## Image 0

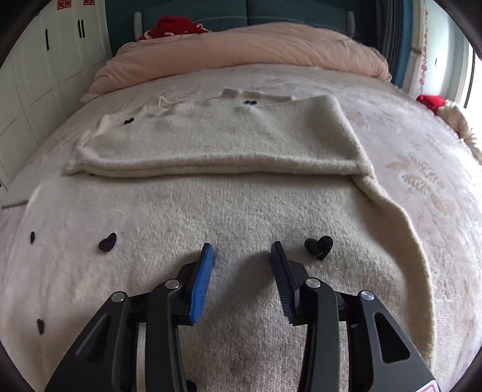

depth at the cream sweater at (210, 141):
222 millimeters
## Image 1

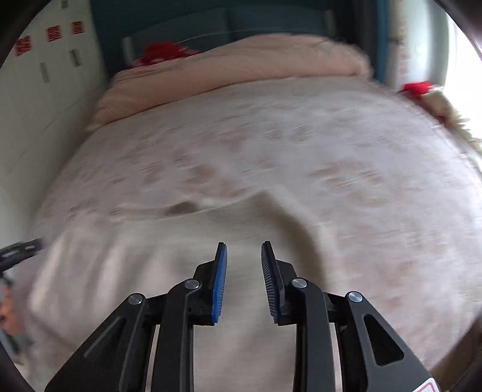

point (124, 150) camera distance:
498 millimeters
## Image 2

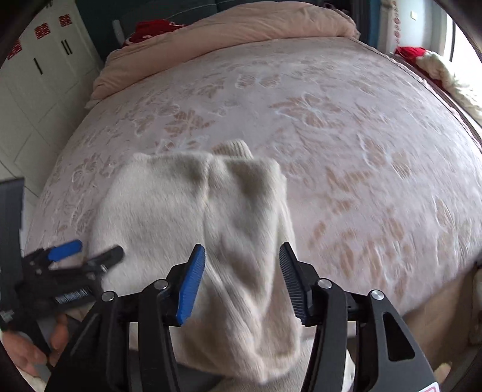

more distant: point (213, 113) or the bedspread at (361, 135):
point (213, 113)
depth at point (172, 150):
351 millimeters
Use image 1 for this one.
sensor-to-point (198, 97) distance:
720 millimeters
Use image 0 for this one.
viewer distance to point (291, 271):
89 millimeters
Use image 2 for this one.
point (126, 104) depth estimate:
584 millimeters
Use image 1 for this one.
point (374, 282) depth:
195 millimeters
